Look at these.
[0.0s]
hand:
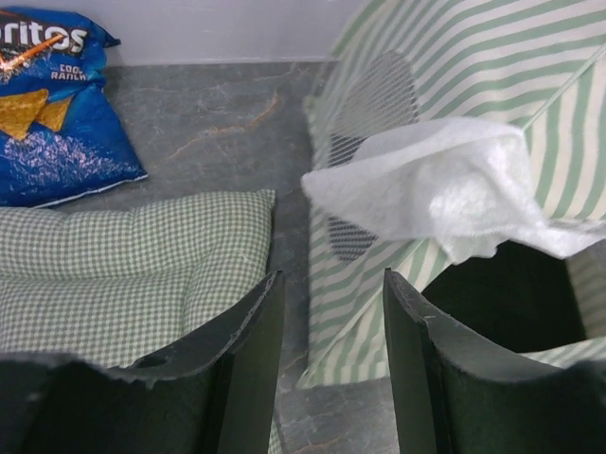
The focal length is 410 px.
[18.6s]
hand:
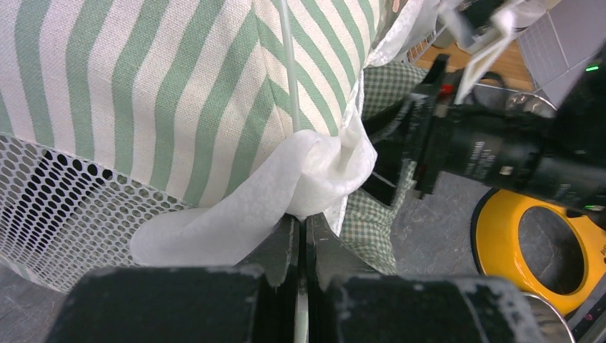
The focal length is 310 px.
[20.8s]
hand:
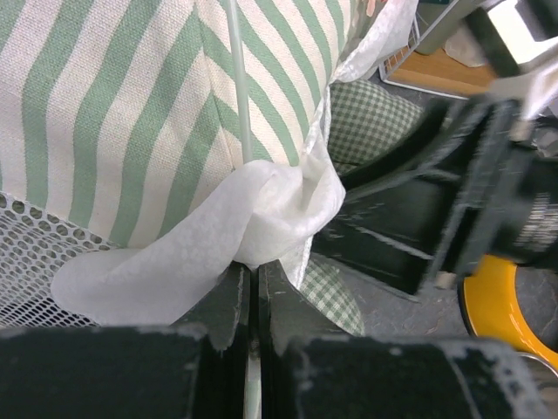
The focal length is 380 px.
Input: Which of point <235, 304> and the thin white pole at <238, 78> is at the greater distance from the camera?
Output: the thin white pole at <238, 78>
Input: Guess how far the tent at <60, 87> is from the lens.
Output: Approximately 110 mm.
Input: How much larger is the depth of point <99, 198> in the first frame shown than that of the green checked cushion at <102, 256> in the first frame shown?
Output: 74 mm behind.
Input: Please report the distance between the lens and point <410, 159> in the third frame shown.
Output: Approximately 179 mm.
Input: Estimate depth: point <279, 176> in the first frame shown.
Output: Its depth is about 552 mm.
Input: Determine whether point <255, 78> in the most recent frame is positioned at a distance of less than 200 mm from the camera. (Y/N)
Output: Y
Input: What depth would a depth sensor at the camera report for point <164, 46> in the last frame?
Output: That's 116 mm.
